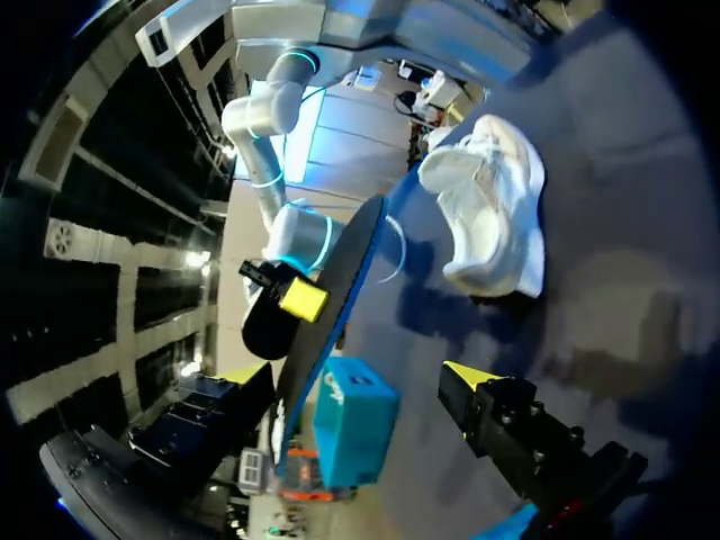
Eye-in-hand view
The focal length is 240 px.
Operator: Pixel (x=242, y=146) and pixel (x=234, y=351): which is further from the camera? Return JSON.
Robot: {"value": "pixel (x=234, y=351)"}
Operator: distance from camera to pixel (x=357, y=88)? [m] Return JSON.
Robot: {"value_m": 2.33}
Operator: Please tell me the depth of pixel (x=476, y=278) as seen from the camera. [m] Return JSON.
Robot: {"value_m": 0.23}
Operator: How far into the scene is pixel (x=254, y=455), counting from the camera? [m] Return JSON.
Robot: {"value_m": 2.26}
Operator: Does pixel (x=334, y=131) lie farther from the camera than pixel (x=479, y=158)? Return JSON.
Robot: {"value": true}
